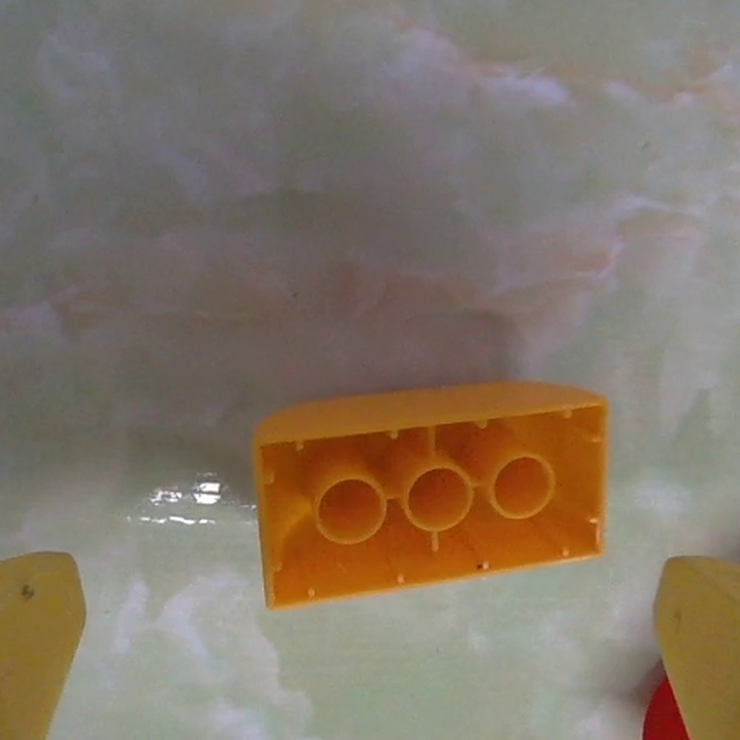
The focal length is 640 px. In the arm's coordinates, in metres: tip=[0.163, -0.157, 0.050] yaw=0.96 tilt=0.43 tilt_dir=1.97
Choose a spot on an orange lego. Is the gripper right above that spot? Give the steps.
Orange lego: pixel (390, 491)
Where the gripper would land: (342, 499)
Offset right in the picture ≈ 0.009 m
Offset up in the picture ≈ 0.000 m
Picture right, in the arm's axes = (cos(yaw), sin(yaw)) = (cos(0.96), sin(0.96)) = (0.574, 0.819)
Picture up, in the arm's axes = (-sin(yaw), cos(yaw)) = (-0.819, 0.574)
Move = offset right * picture right + offset up * picture up = 0.009 * (0.574, 0.819) + 0.000 * (-0.819, 0.574) = (0.005, 0.007) m
New position = tip + move = (0.163, -0.157) + (0.005, 0.007) = (0.168, -0.150) m
Length of the move = sqrt(0.005^2 + 0.007^2) = 0.009 m
Lined up (within 0.02 m)? 0.009 < 0.02, so yes
